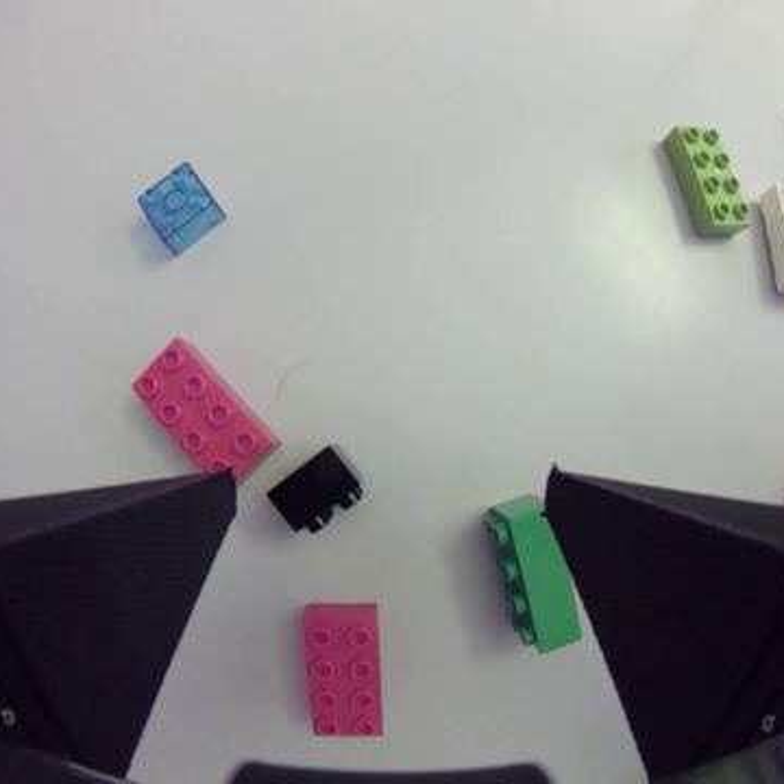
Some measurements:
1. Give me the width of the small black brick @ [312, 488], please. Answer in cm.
2.1 centimetres
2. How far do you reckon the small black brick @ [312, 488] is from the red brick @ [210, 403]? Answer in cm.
5.6 centimetres
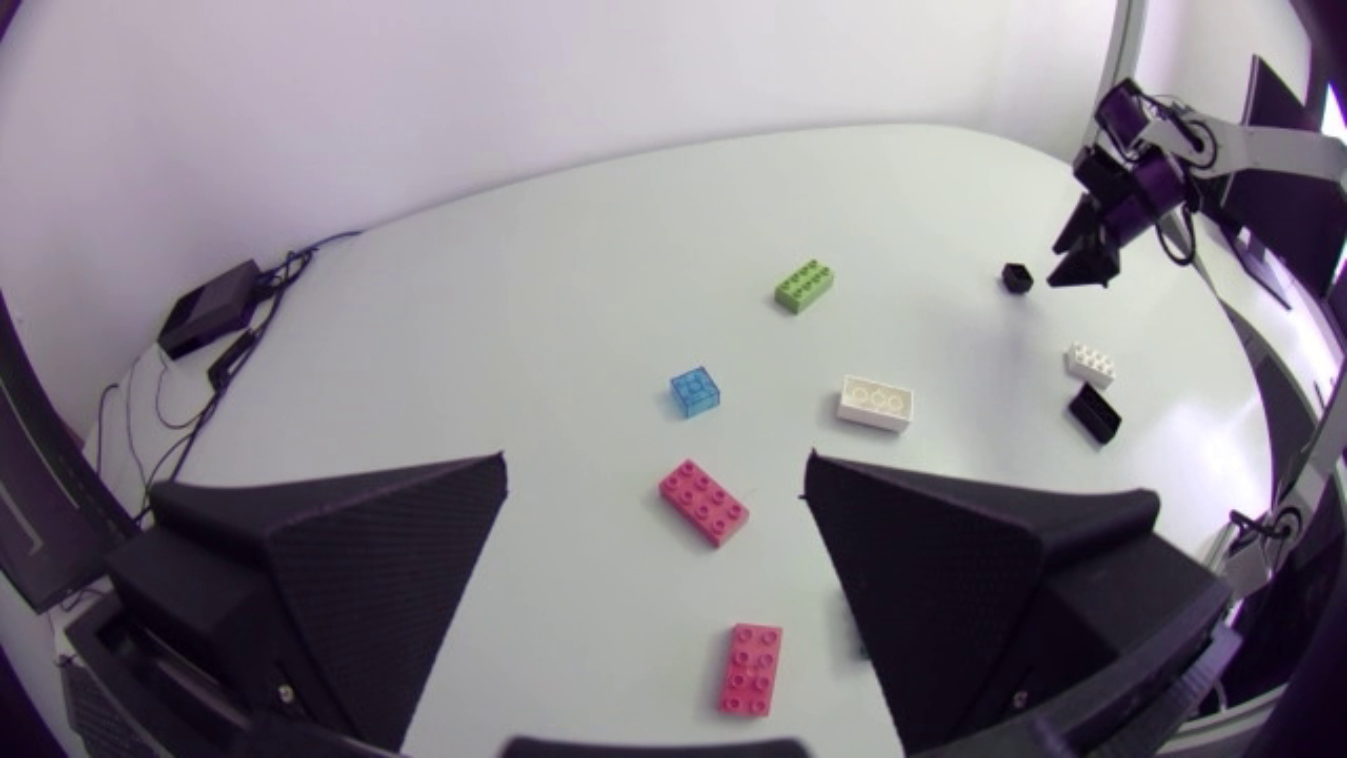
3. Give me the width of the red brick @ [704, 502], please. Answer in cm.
3.6 centimetres
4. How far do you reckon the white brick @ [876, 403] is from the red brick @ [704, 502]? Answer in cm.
17.2 centimetres
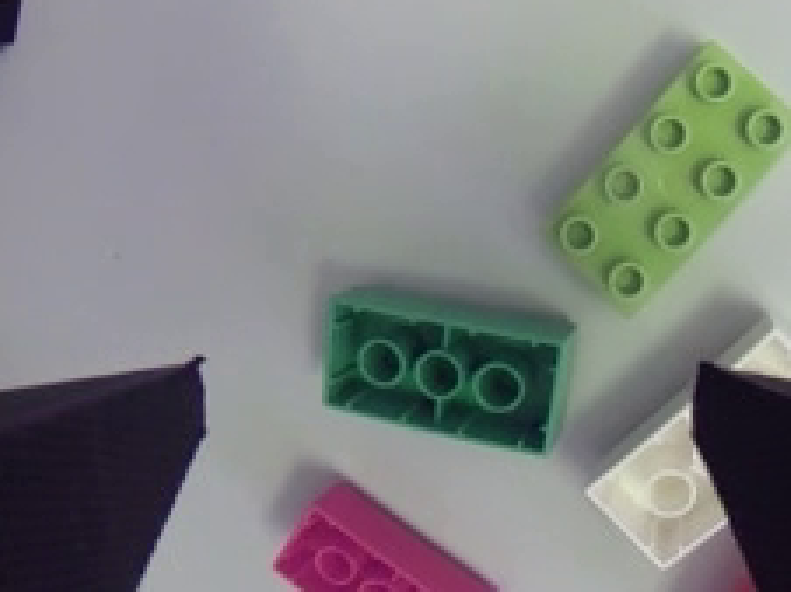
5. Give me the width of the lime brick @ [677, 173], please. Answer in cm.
3.0 centimetres
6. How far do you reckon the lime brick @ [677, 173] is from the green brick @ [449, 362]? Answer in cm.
7.8 centimetres
